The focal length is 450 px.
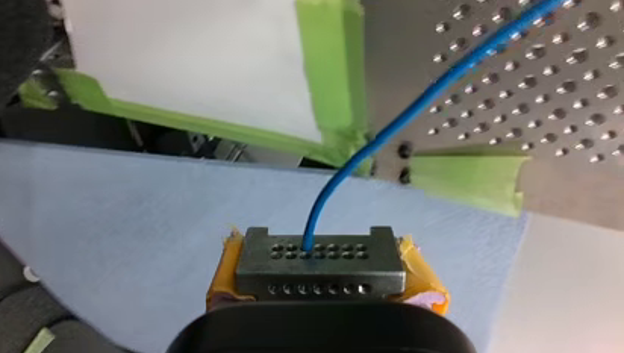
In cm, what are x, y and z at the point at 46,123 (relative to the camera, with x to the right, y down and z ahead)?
(-37.3, -7.4, 64.5)

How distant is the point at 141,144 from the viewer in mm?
847

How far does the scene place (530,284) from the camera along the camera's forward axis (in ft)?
1.633

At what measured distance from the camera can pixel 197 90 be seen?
405mm

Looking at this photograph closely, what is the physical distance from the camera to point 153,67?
1.335ft

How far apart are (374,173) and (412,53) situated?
0.128 m

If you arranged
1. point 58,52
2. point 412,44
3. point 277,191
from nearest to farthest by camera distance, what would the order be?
1. point 412,44
2. point 277,191
3. point 58,52

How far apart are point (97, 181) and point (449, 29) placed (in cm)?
38.1

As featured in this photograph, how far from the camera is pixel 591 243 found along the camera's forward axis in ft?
1.460

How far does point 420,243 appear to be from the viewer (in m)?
0.442

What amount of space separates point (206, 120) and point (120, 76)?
9.2 centimetres

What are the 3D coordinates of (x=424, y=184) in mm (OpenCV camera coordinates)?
(90, 6, 366)

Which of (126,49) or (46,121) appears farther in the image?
(46,121)

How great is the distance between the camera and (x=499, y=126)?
30.1 centimetres

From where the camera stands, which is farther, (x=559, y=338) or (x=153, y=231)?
(x=559, y=338)

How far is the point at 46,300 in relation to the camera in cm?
66.1

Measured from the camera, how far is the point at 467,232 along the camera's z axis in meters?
0.412

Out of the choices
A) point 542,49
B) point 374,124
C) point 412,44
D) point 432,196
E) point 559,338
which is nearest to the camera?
point 542,49

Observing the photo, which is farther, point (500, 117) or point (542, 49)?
point (500, 117)

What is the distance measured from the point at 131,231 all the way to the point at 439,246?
34.3 centimetres

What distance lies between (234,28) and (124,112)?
0.708 ft

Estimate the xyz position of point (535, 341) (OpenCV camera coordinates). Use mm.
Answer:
(279, 207, 568)

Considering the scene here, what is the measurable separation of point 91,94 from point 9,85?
109 millimetres
